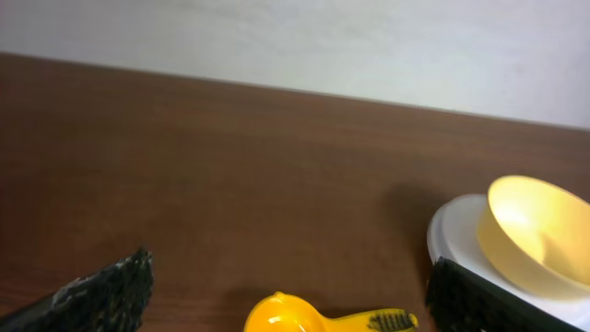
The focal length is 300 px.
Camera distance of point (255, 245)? approx. 305 millimeters
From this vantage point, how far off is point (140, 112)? approx. 445 millimeters
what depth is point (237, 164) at approx. 390 millimeters
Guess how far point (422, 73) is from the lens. approx. 530 millimeters
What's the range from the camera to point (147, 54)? approx. 516 millimeters
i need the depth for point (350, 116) approx. 515 millimeters
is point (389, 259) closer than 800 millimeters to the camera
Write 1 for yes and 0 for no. 1
